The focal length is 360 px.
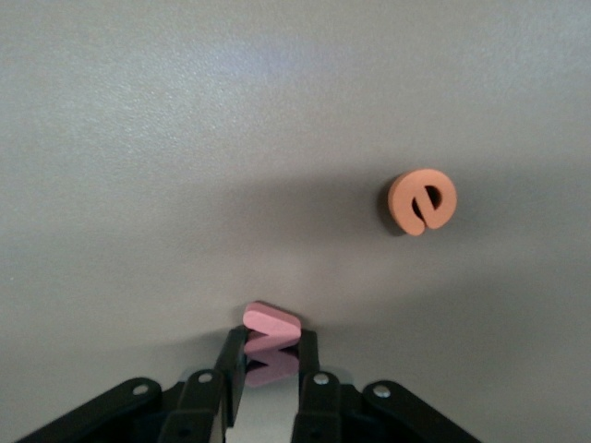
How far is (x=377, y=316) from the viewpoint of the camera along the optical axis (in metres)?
0.159

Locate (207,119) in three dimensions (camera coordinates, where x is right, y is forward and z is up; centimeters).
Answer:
(-3.7, 14.4, 4.2)

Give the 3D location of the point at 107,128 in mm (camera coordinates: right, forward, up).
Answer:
(-78, 145, 39)

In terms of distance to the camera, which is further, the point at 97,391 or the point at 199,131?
the point at 97,391

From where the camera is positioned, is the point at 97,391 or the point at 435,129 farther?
the point at 97,391

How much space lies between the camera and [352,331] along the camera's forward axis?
0.161 m

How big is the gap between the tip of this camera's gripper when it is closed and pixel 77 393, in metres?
0.096

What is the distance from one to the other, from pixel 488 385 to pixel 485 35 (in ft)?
0.499

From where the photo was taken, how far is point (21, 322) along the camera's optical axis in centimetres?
16.1

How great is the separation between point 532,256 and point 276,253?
0.111 m

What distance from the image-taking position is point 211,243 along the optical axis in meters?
0.154

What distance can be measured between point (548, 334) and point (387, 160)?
0.109 meters

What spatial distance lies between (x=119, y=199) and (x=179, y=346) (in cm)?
7.1

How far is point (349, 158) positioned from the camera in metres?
0.146

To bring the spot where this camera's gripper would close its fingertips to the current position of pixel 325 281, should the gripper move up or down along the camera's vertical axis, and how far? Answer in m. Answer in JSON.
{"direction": "up", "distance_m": 0.034}

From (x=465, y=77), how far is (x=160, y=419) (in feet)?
0.531

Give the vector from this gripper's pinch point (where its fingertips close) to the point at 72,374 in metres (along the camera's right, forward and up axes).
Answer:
(-0.095, 0.002, -0.011)

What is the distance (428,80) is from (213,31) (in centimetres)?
8.6

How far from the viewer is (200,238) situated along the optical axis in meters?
0.153

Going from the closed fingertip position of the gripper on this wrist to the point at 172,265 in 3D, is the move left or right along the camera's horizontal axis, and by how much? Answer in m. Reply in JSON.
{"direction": "left", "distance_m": 0.044}

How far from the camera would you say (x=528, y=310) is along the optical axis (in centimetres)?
15.8

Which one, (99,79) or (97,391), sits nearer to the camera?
(99,79)

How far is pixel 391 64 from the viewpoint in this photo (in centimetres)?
13.9

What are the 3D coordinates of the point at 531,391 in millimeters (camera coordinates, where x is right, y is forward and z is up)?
(109, 166, -79)

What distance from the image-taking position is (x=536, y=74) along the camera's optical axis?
5.48 inches
